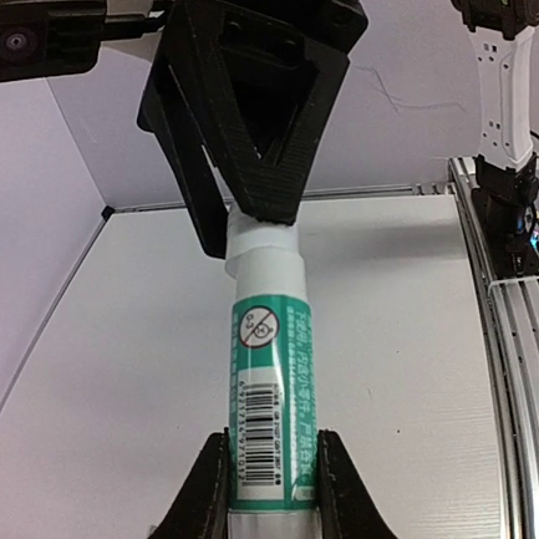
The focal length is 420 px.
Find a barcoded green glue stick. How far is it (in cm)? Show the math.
Position in the image: (271, 377)
Edges: (230, 372), (312, 371)
Apparent span = √((312 - 230)² + (372 - 371)²) = 82 px
Real span ≈ 1.8 cm
Depth = focal length · real span / apparent span = 420 · 1.8 / 82 = 9.2 cm
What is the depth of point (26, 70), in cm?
12.9
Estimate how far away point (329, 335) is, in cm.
55.2
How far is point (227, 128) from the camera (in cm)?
11.8
